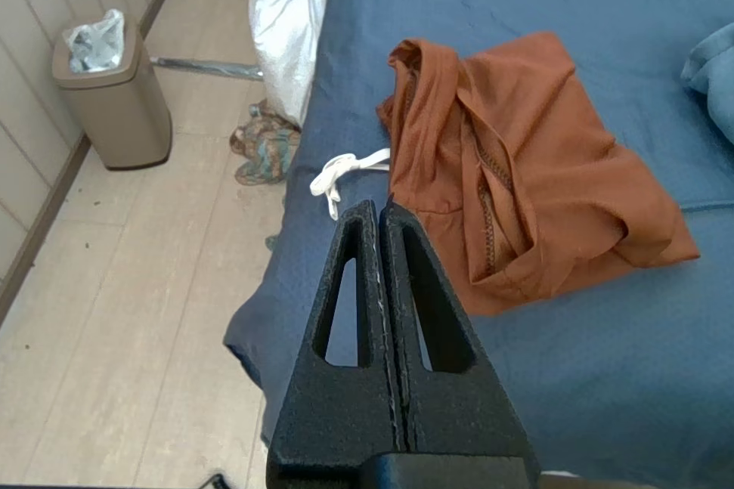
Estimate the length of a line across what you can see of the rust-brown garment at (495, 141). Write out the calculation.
True size ≈ 26.3 cm
Edge pixels: (432, 43), (589, 285)
Apparent size = √((589 − 432)² + (285 − 43)²) = 288 px
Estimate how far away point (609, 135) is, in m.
0.462
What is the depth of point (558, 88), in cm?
46.1
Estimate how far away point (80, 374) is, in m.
1.009
